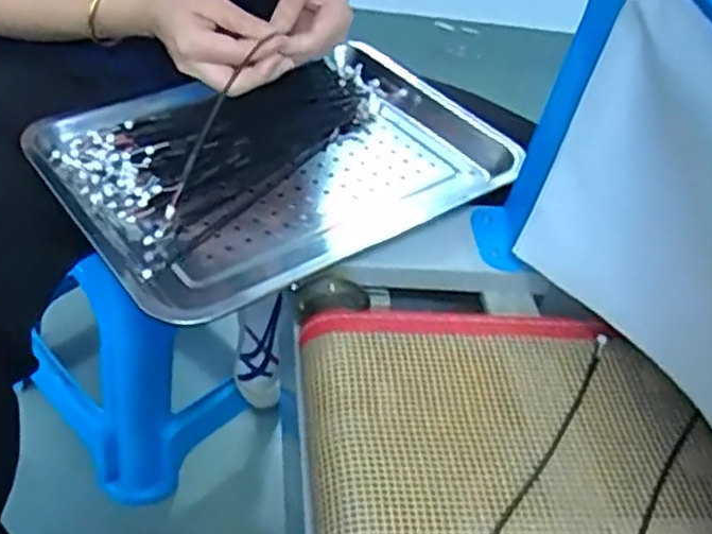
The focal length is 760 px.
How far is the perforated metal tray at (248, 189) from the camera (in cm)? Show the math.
Edge pixels: (82, 234), (496, 128)
Physical span: about 39.4 cm
Span in pixels = sqrt((496 - 82)^2 + (234 - 128)^2) = 427 px
Distance from the camera = focal length * physical span / span in pixels = 760 * 39.4 / 427 = 70.1 cm
